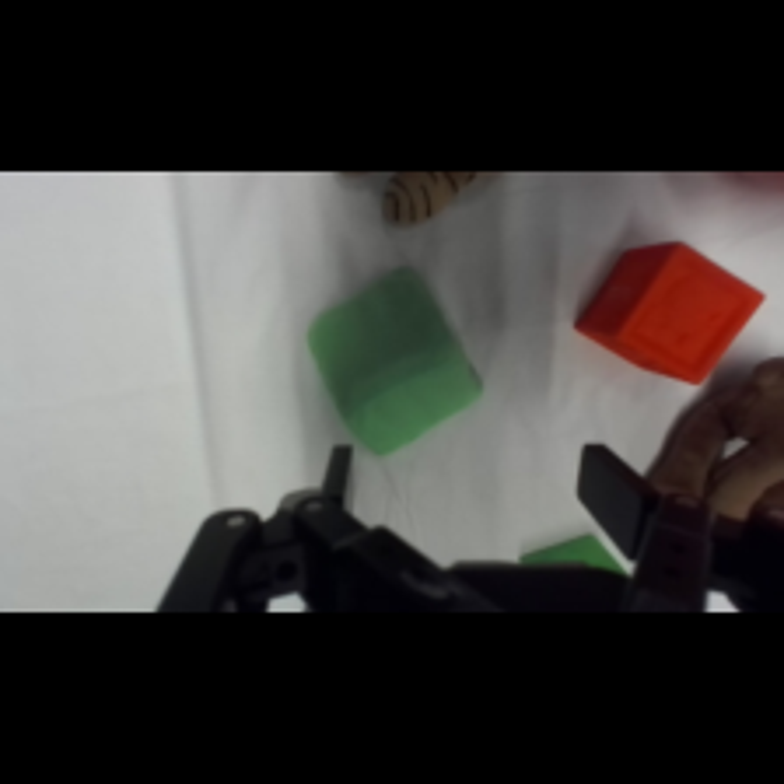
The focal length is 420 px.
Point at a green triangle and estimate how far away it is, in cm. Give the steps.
Location: (393, 358)
Edge pixels: (330, 398), (450, 326)
Apparent size = sqrt((450 - 330)^2 + (398 - 326)^2) = 140 px
Actual size ≈ 7.4 cm
Depth = focal length * actual size / apparent size = 420 * 7.4 / 140 = 22.2 cm
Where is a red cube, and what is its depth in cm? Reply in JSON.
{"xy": [670, 309], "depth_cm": 22.2}
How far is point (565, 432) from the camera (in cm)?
29.4
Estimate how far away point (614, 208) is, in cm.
25.7
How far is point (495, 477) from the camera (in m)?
0.302
